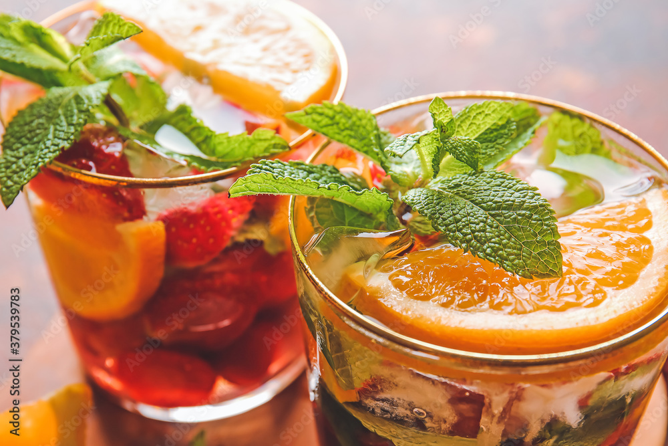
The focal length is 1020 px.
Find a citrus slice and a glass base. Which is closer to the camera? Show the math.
Citrus slice: pixel (101, 261), depth ≈ 24.7 cm
Glass base: pixel (221, 406), depth ≈ 27.5 cm
Depths: 24.7 < 27.5
Closer: citrus slice
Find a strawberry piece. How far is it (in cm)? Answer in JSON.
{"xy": [86, 194], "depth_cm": 23.8}
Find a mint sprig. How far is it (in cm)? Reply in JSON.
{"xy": [433, 183], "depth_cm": 21.9}
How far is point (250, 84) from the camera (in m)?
0.265
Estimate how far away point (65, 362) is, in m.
0.294
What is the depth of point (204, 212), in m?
0.241
